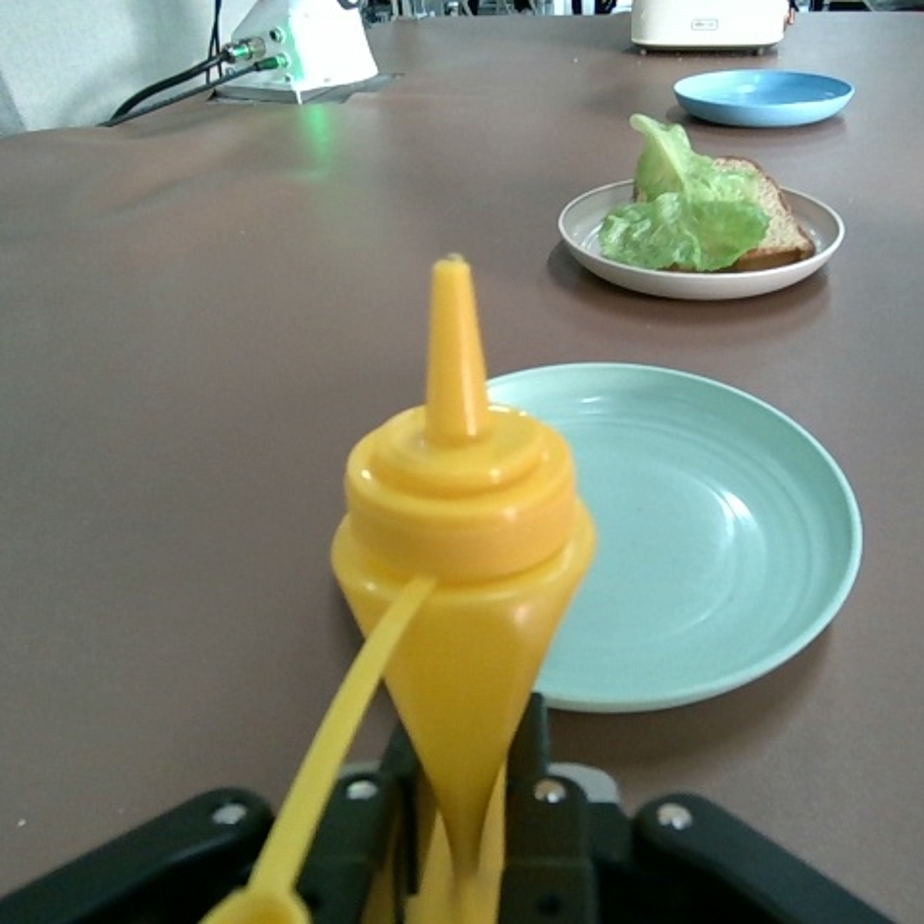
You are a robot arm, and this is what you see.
[INFO] left or right from the fingertips to the lettuce leaf at (697, 216): Right.
[INFO] the yellow squeeze bottle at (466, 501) vs the plate at (726, 518) gripper proximity: The yellow squeeze bottle.
[INFO] forward gap from the fingertips along the approach axis to the lettuce leaf at (697, 216): 35.5 cm.
[INFO] required vertical TCP shift to the lettuce leaf at (697, 216), wrist frame: Up 18.6 cm.
